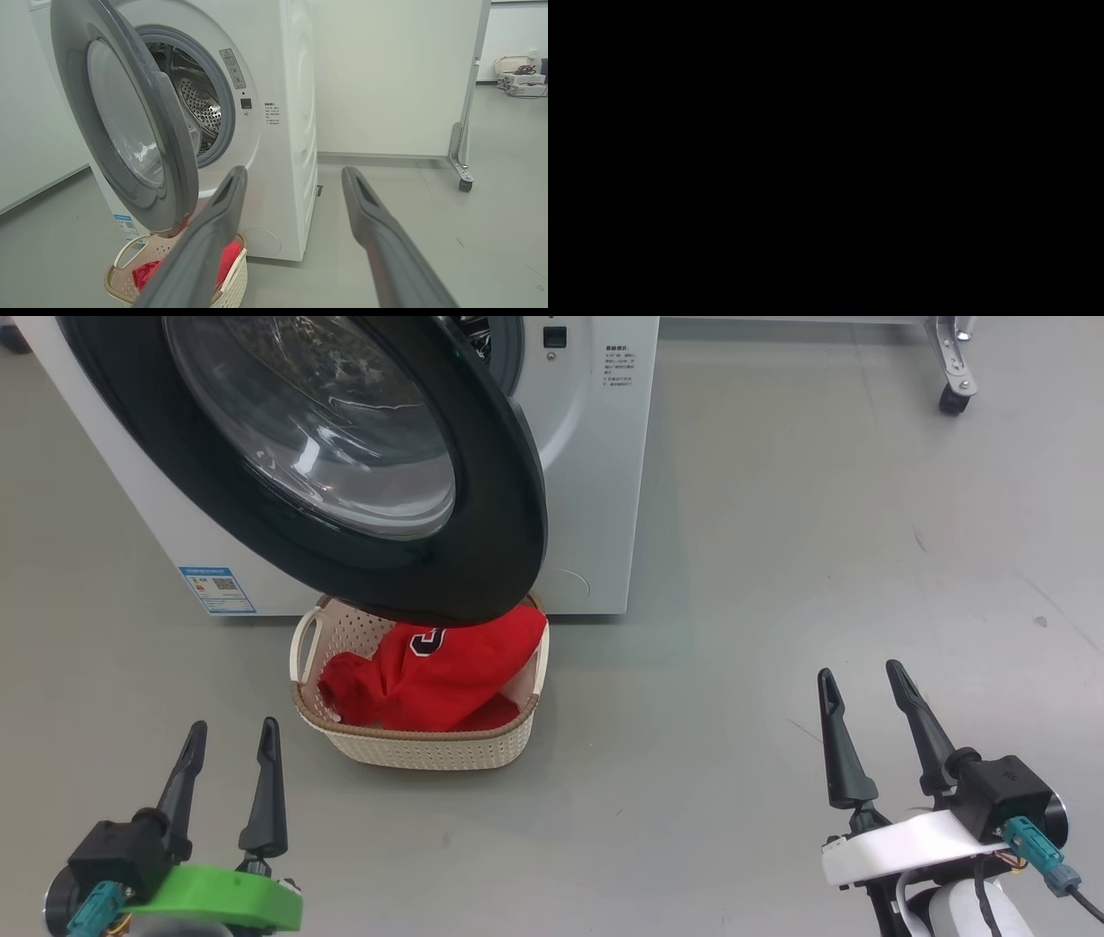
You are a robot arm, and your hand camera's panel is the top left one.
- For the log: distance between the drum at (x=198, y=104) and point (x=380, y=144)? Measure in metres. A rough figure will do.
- around 0.82 m
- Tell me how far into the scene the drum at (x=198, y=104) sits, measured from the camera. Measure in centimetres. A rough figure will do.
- around 59 cm
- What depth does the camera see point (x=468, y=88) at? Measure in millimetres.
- around 894 mm
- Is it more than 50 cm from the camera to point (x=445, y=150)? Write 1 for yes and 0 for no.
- 1
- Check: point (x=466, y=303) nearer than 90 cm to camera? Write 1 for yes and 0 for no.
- 1
